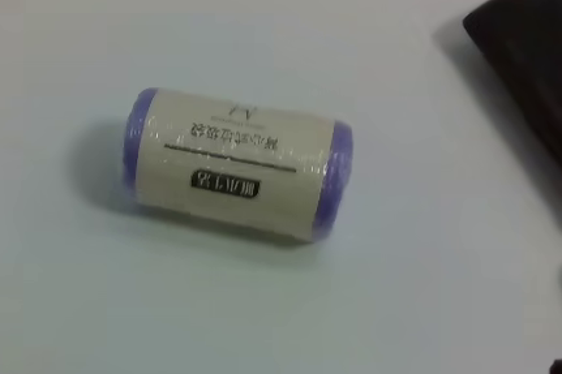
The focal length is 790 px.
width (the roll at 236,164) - 6.3 cm
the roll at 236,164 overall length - 11.4 cm
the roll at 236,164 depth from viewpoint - 40.0 cm
